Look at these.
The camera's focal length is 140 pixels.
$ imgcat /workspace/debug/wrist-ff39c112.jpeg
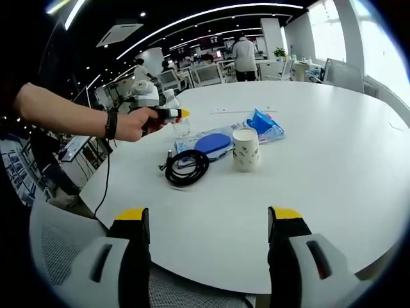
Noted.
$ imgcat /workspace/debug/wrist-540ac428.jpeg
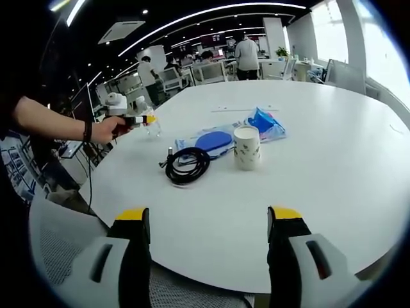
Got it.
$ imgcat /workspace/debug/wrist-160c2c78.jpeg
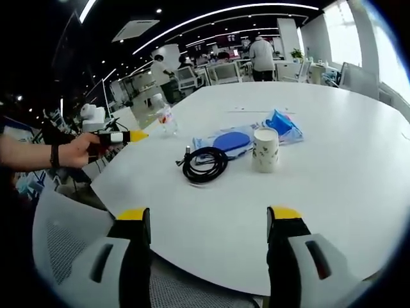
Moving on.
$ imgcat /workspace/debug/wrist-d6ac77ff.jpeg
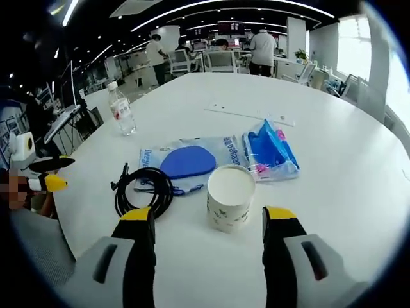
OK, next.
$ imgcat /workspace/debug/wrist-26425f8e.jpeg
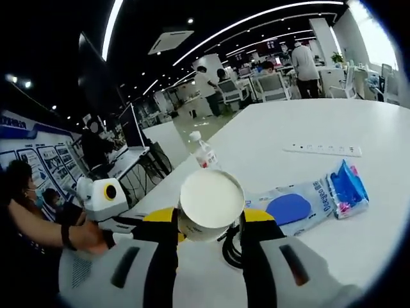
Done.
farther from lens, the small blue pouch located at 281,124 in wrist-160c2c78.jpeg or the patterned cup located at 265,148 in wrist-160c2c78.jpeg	small blue pouch
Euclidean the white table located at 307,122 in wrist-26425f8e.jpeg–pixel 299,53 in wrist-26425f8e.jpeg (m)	1.922
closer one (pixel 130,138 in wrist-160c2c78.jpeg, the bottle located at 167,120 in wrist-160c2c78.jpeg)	pixel 130,138 in wrist-160c2c78.jpeg
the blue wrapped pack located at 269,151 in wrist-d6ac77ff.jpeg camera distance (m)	0.238
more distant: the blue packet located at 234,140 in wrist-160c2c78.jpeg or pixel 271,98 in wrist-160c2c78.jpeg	pixel 271,98 in wrist-160c2c78.jpeg
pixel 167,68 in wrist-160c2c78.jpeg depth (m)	2.952
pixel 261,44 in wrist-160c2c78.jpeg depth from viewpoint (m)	1.656
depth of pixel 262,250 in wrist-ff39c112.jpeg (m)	0.155
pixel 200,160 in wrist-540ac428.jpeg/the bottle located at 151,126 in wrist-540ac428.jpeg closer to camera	pixel 200,160 in wrist-540ac428.jpeg
